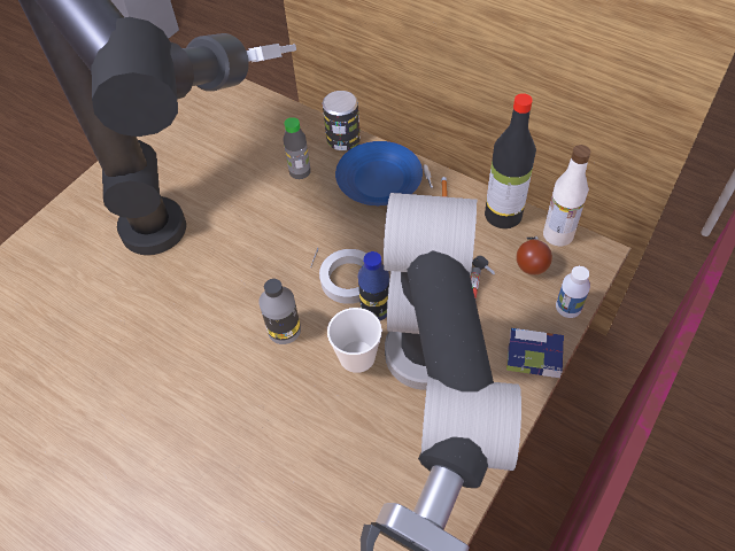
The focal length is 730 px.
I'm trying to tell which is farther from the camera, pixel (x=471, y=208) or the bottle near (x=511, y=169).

bottle near (x=511, y=169)

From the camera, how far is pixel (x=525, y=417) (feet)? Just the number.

4.0

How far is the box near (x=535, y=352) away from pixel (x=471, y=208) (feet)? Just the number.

1.3

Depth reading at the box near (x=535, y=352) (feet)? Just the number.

4.1

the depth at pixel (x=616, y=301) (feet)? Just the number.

6.7

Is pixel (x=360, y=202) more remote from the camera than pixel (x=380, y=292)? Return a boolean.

True

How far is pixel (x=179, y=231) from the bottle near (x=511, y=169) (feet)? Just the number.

2.1

